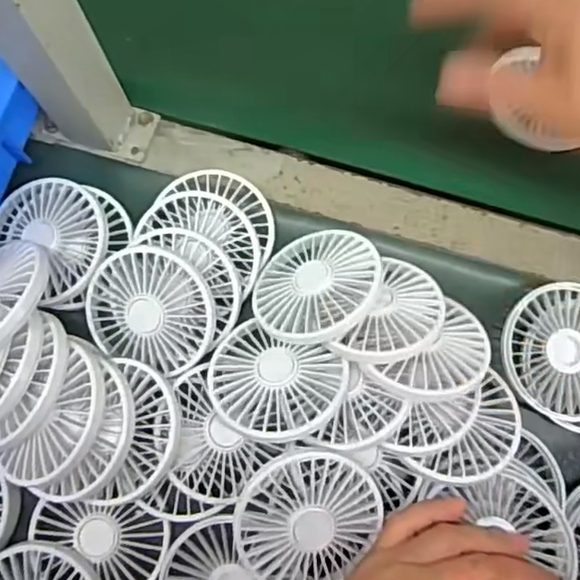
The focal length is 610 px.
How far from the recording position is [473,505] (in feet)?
1.25

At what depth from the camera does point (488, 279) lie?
425 mm

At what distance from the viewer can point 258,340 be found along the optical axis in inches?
16.12

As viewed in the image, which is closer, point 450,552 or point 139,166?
point 450,552

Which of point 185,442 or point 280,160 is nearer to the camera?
point 185,442

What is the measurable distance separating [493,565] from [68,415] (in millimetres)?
262

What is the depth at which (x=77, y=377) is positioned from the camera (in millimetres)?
377

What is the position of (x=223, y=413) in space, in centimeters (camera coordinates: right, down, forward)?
(-4.0, 7.5, 37.1)

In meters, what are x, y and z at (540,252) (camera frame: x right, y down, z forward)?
(0.177, -0.027, 0.428)

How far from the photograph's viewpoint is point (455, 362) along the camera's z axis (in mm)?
376

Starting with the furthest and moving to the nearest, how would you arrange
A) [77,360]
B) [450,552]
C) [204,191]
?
[204,191] → [77,360] → [450,552]

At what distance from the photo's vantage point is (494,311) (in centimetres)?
43.0

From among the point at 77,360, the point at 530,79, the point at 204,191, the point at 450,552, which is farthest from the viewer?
the point at 204,191

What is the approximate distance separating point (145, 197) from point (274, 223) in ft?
0.31

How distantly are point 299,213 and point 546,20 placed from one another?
0.657 ft

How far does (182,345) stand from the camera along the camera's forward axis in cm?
40.6

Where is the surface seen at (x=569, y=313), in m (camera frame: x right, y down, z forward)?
(0.188, 0.016, 0.408)

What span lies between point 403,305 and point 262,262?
0.332 feet

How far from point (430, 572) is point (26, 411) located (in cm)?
24.8

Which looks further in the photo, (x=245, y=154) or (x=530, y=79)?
(x=245, y=154)

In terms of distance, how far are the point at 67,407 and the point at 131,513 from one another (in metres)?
0.08

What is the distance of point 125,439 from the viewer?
1.193 ft

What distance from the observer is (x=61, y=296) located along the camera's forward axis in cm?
40.6
